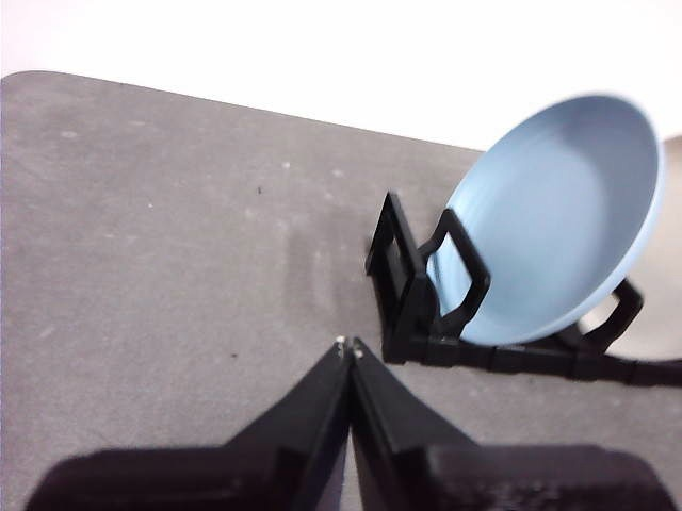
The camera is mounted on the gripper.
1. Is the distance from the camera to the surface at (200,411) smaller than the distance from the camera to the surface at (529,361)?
yes
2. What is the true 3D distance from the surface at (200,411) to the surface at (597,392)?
283 mm
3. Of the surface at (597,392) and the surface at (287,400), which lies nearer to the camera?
the surface at (287,400)
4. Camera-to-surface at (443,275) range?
424 mm
